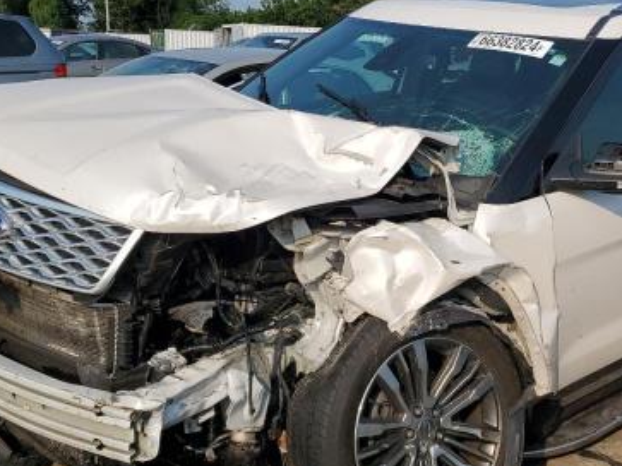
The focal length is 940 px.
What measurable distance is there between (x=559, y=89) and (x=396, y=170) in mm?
879

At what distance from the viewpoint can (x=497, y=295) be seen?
320 centimetres

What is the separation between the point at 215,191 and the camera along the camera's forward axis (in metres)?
2.88

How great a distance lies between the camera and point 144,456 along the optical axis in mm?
2775

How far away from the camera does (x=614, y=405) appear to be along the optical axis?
12.9ft

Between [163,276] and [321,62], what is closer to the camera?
[163,276]

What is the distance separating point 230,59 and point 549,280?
7.20m

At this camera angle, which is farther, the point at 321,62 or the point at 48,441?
the point at 321,62

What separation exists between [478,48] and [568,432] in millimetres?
1632

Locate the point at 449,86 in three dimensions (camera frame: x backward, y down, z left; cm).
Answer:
(-392, -61, -58)

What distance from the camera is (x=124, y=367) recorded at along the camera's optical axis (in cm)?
291

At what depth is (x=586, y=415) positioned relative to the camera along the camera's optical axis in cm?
383

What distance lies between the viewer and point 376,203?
10.2ft

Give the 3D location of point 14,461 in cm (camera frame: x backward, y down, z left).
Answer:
(-362, 86, 111)

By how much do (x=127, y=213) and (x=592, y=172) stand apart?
161 cm

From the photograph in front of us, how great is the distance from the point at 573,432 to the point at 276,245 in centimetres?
145

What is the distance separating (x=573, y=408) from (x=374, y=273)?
4.23ft

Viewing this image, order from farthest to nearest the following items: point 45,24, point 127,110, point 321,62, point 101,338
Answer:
1. point 45,24
2. point 321,62
3. point 127,110
4. point 101,338

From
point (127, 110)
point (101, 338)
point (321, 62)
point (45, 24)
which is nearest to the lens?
point (101, 338)

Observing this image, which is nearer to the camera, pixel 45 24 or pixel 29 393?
pixel 29 393

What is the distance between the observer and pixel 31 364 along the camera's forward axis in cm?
316

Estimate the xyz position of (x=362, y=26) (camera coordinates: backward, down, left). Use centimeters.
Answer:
(-461, -100, -25)

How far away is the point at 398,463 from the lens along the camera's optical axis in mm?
3155
